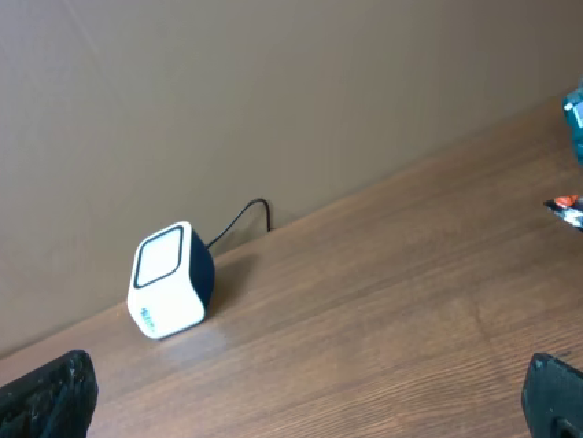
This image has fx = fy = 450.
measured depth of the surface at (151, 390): 47 cm
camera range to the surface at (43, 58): 57 cm
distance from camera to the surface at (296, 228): 62 cm
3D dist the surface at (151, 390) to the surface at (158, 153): 31 cm
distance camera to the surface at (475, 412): 27 cm
